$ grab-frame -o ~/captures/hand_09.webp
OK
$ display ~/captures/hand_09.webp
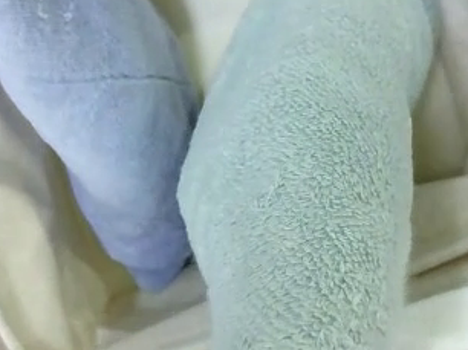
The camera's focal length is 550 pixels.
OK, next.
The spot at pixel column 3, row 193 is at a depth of 27.7 centimeters.
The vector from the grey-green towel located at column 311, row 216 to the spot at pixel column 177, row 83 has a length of 21.0 centimeters.
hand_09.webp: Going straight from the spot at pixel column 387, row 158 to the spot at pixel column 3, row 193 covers 22.2 centimeters.
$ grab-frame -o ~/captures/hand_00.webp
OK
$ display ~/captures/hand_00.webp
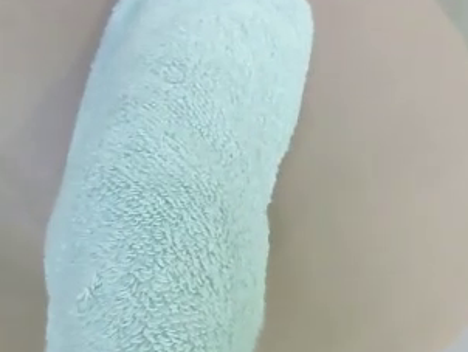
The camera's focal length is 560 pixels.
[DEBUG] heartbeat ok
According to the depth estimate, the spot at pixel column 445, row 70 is 29.8 centimeters from the camera.
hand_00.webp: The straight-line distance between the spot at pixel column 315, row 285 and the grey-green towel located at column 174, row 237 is 18.3 centimeters.
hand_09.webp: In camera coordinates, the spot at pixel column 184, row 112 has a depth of 30.8 centimeters.
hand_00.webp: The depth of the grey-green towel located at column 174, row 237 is 12.1 centimeters.
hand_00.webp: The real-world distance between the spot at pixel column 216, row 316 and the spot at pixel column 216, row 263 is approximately 1.4 centimeters.
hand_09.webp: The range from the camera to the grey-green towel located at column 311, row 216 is 10.4 centimeters.
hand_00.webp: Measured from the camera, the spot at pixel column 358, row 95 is 28.9 centimeters away.
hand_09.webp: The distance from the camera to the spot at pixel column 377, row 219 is 10.6 centimeters.
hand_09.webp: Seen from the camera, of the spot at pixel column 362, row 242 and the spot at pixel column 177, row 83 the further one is the spot at pixel column 177, row 83.
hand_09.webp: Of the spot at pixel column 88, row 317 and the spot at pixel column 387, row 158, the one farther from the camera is the spot at pixel column 88, row 317.
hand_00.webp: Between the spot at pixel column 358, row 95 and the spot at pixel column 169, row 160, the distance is 17.6 centimeters.
